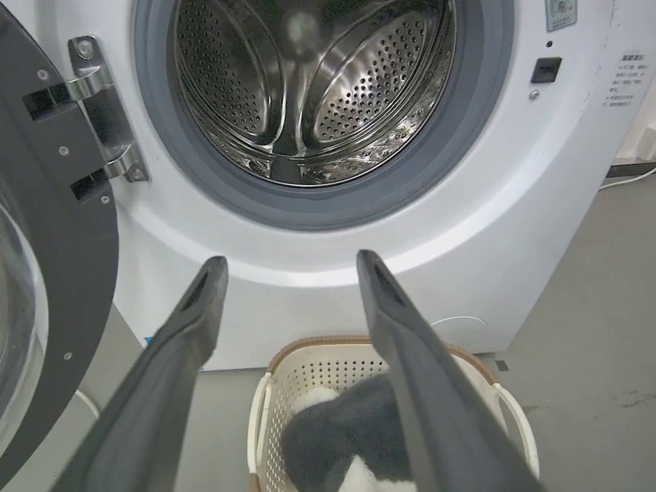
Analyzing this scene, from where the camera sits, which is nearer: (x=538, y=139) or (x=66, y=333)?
(x=66, y=333)

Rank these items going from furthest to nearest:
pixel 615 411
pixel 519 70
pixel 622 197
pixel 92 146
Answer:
pixel 622 197, pixel 615 411, pixel 519 70, pixel 92 146

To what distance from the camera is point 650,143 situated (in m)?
0.99

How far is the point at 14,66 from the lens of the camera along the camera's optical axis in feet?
0.66

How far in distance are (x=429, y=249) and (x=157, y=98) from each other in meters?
0.36

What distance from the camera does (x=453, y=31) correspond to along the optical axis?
0.34 meters

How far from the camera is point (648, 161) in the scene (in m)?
1.02

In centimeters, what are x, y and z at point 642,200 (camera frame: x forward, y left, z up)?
(97.6, -86.5, 12.6)

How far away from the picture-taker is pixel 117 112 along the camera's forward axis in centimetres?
29.7

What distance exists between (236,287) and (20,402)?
266mm

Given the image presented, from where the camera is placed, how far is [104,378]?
59.9cm

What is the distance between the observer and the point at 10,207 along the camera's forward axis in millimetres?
221

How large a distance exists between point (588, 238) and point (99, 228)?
1027 millimetres

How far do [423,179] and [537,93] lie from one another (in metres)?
0.13

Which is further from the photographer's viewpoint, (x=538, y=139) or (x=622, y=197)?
(x=622, y=197)

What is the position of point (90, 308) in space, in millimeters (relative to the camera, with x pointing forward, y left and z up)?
(307, 236, -63)

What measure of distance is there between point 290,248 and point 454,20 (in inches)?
11.95

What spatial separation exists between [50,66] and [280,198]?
0.883ft

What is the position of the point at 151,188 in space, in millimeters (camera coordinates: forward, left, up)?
(358, 201, 66)

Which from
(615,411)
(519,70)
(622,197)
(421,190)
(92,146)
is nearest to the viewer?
(92,146)

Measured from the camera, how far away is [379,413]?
44.0cm

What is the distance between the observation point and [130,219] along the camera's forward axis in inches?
14.17

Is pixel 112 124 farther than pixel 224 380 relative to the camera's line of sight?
No
